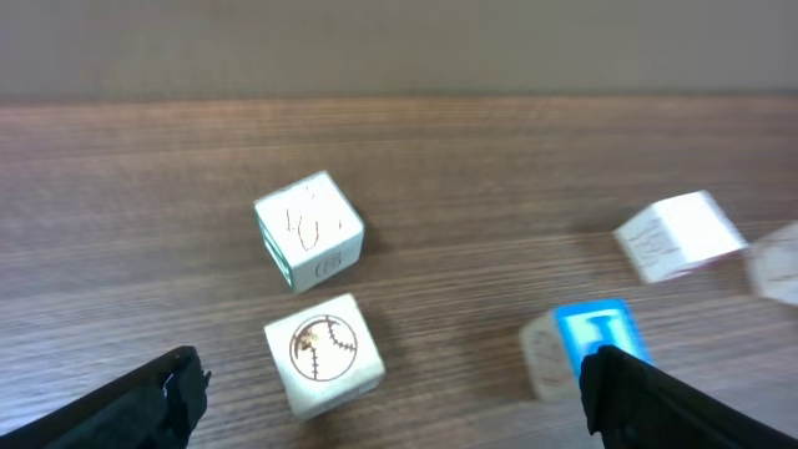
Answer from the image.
### If the plain cream cube at <771, 255> and the baseball drawing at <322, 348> swapped places, would the plain cream cube at <771, 255> look bigger to the camera afterward?
(A) yes
(B) no
A

### Reading across the image the way English is read, which one comes later, the plain cream cube at <771, 255> or the baseball drawing?
(A) the plain cream cube
(B) the baseball drawing
A

### If the baseball drawing and the plain cream cube at <771, 255> swapped places, which one would move leftward in the picture, the plain cream cube at <771, 255> or the baseball drawing?
(A) the baseball drawing
(B) the plain cream cube
B

### If a sonar at the camera pinged, whose echo would come back last, the plain cream cube at <771, 255> or the baseball drawing?
(A) the plain cream cube
(B) the baseball drawing
A

